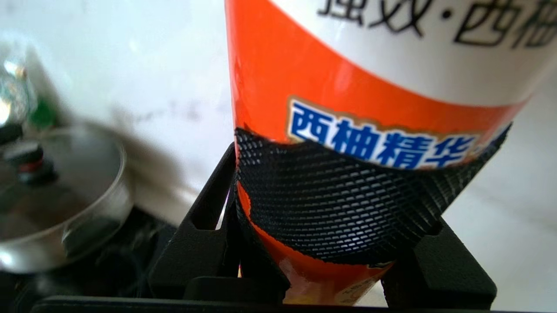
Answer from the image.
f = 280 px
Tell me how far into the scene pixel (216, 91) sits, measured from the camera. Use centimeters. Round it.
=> 40
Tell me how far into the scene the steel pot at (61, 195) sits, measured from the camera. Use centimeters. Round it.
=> 46
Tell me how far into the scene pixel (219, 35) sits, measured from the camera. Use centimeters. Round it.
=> 34
